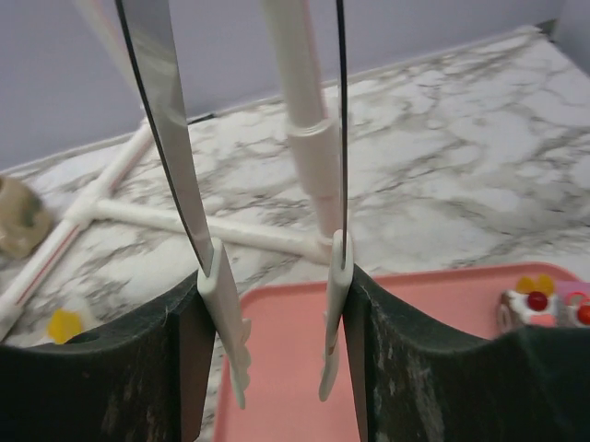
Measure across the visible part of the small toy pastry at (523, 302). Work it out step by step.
Actual span ≈ 4.4 cm
Opposite edges: (498, 306), (556, 299)
Span in the image = √((556 − 498)² + (306 − 299)²) = 58 px
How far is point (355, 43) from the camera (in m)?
0.543
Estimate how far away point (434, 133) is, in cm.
44.8
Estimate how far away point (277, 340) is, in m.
0.332
